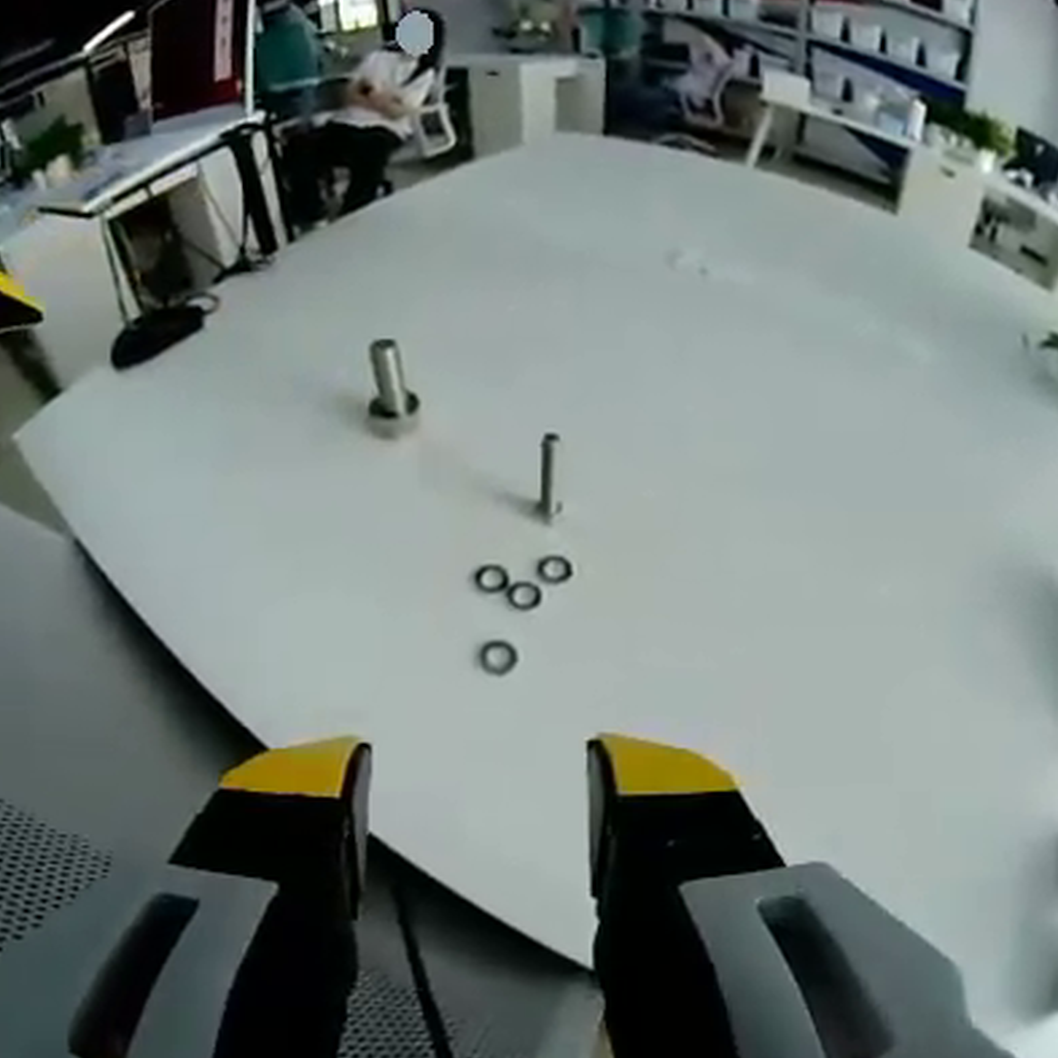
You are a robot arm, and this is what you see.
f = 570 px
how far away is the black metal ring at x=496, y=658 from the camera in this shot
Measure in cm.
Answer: 26.8 cm
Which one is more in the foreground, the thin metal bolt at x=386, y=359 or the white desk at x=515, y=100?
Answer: the thin metal bolt
